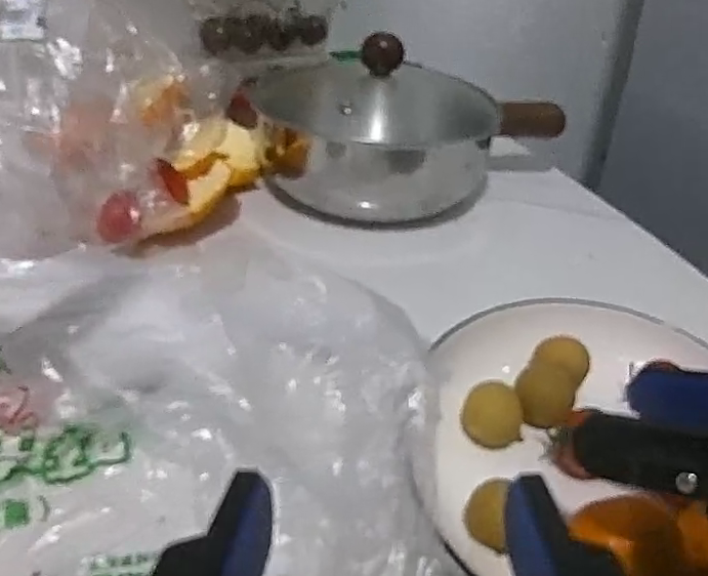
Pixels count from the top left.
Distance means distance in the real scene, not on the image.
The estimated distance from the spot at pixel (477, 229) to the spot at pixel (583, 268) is 0.07 m.
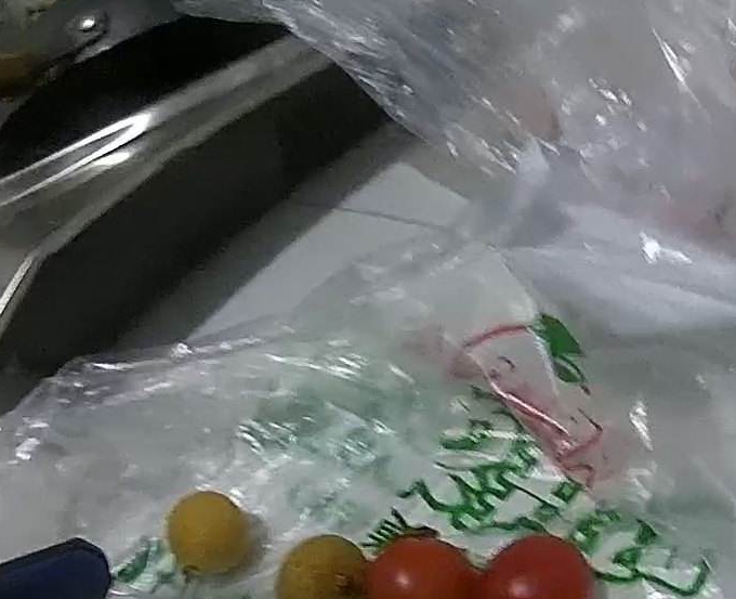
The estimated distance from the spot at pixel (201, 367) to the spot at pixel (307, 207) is 0.17 m.
